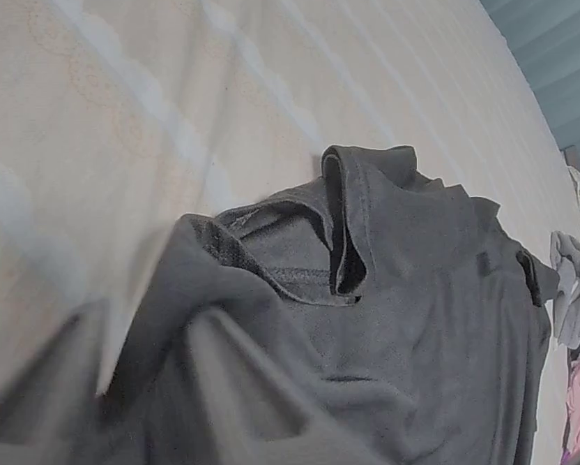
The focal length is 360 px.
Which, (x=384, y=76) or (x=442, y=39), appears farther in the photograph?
(x=442, y=39)

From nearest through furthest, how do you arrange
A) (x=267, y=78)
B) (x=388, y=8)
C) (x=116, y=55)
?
(x=116, y=55) < (x=267, y=78) < (x=388, y=8)

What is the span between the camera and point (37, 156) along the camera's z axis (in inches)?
4.03

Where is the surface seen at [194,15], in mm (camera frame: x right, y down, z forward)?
(-44, -114, 164)

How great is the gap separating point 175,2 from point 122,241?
128 millimetres

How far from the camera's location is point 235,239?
135mm

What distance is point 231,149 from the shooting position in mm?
167

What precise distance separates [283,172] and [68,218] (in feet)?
0.364

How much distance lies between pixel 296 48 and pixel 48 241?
0.192 m

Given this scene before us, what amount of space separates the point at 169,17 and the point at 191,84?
0.129ft

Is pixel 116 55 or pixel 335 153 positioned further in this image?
pixel 335 153

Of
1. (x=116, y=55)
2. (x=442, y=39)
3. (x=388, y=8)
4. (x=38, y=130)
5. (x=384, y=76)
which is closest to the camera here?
(x=38, y=130)

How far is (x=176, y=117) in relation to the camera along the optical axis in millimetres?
147

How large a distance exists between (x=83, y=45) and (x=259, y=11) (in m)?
0.126

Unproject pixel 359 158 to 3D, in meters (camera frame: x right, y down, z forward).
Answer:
(0.037, -0.037, 0.193)

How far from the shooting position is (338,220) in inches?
7.22

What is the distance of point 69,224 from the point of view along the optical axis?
109 mm

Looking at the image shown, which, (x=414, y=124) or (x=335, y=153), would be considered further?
(x=414, y=124)

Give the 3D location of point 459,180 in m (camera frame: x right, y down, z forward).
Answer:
(0.167, -0.042, 0.363)

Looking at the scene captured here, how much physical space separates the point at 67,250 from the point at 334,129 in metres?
0.175

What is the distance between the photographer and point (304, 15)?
23.9cm

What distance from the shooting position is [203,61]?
0.535 feet

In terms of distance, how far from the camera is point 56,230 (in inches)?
4.18
